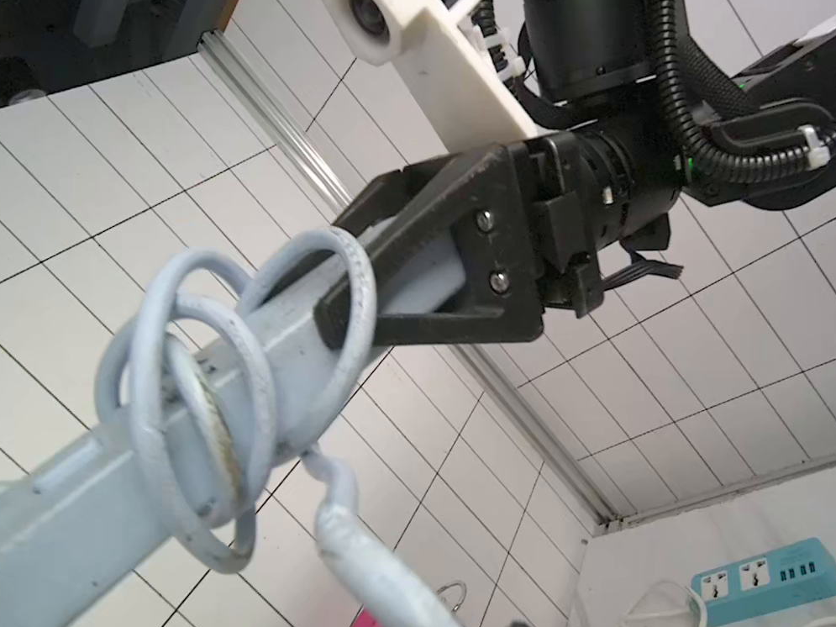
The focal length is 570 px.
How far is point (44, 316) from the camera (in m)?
0.532
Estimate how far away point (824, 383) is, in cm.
71.4
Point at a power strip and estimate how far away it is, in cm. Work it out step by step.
Position in the image: (789, 576)
Edges: (705, 603), (835, 562)
Span in the image = √((835 − 705)² + (603 − 562)²) = 136 px
True span ≈ 13.9 cm
Distance = focal length × true span ÷ span in the image = 570 × 13.9 ÷ 136 = 58.3 cm
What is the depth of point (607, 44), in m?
0.254
